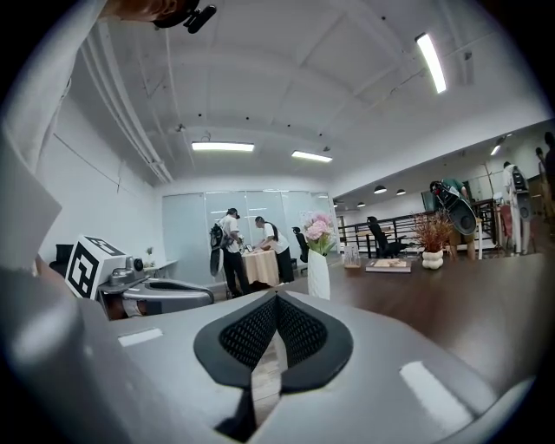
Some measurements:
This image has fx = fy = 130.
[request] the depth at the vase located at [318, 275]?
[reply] 0.38 m
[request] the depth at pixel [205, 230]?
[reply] 2.92 m
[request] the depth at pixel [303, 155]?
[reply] 2.84 m
